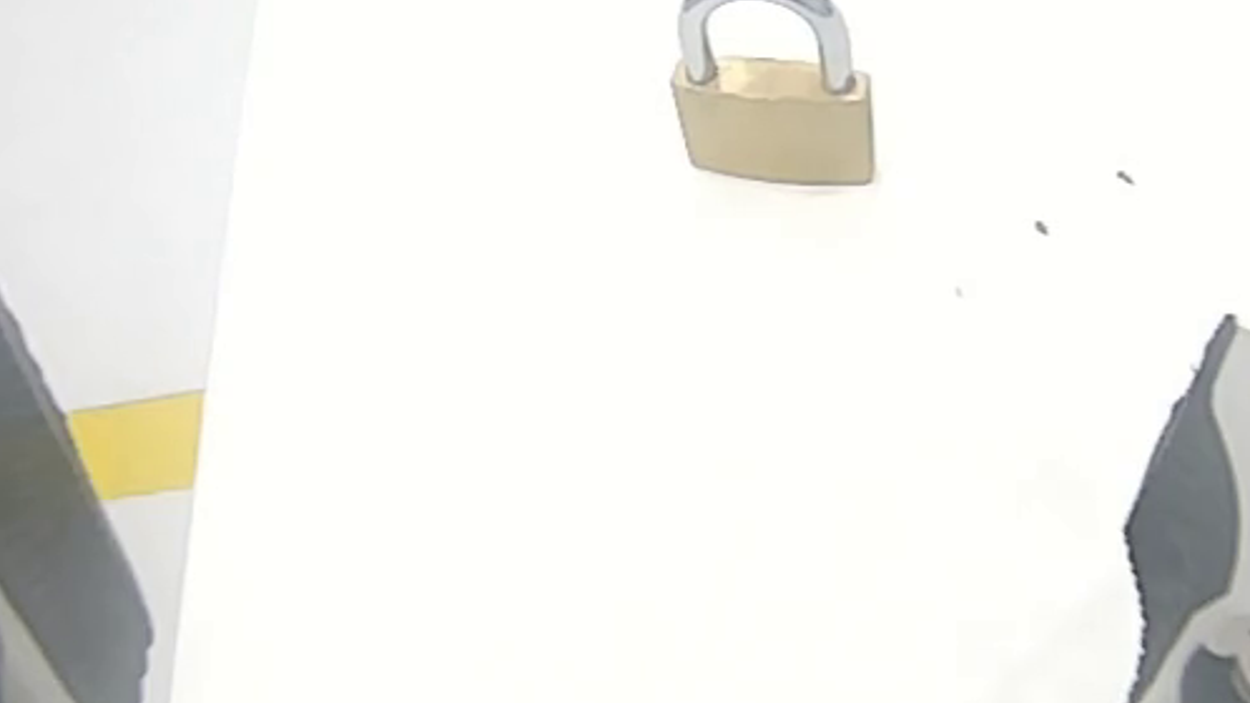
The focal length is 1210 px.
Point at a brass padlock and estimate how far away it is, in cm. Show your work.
Position in the image: (759, 116)
Edge pixels: (673, 77), (867, 77)
Size in pixels = 867 − 673 = 194 px
Physical size ≈ 4.3 cm
Distance = focal length × physical size / size in pixels = 1210 × 4.3 / 194 = 26.8 cm
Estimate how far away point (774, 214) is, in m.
0.284
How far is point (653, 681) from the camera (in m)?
0.234
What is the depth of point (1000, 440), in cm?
24.4
